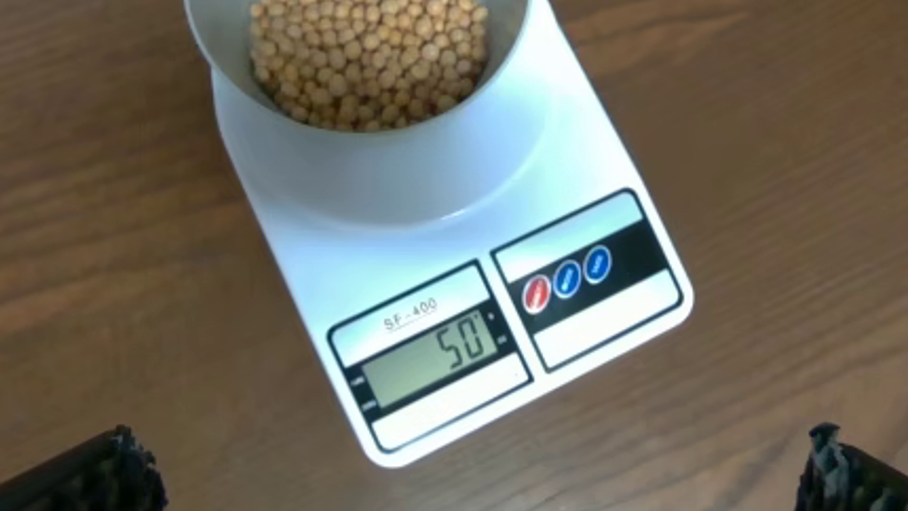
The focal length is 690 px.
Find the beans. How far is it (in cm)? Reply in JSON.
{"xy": [366, 30], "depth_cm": 27.0}
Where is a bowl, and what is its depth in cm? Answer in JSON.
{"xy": [433, 176], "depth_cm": 26.9}
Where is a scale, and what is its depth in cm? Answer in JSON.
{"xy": [615, 315], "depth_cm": 29.0}
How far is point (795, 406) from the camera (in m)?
0.304
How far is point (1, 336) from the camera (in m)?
0.283
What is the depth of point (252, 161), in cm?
26.7
